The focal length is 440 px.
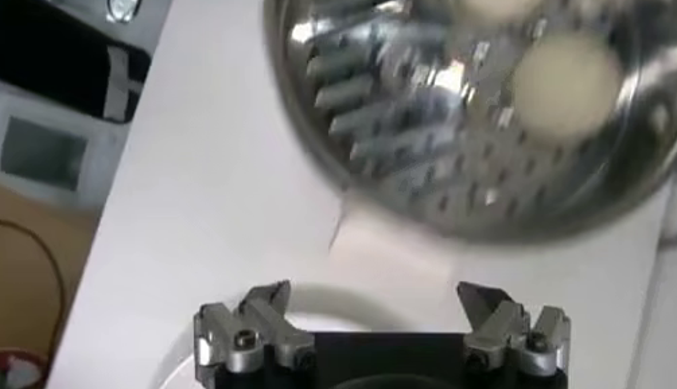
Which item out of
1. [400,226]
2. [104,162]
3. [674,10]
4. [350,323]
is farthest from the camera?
[104,162]

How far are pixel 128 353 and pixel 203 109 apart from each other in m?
0.260

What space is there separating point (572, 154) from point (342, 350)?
10.54 inches

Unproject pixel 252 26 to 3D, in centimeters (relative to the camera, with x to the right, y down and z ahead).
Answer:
(-9.3, -18.2, 47.5)

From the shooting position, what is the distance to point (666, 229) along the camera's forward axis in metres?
0.481

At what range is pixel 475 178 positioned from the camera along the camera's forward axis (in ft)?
1.091

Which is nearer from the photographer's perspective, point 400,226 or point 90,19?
point 400,226

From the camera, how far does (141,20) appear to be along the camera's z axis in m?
0.988

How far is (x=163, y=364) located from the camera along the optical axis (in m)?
0.456

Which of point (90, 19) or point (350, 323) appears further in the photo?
point (90, 19)

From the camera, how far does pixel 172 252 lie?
0.462m

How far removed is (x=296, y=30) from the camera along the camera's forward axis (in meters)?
0.324

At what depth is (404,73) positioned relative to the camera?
328 mm

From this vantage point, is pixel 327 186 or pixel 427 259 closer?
pixel 427 259

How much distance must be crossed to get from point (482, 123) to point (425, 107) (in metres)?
0.046

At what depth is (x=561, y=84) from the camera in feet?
0.965

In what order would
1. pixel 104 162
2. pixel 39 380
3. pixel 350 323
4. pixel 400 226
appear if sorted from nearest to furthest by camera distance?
pixel 400 226 < pixel 350 323 < pixel 104 162 < pixel 39 380

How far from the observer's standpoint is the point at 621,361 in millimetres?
474

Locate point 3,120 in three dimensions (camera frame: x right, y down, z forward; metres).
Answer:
(-0.713, -0.158, 0.955)

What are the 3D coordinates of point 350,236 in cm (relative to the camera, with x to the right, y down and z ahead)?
(0.8, 2.5, 26.9)

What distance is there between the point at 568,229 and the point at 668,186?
0.326 m

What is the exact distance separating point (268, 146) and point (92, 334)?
26.1 centimetres
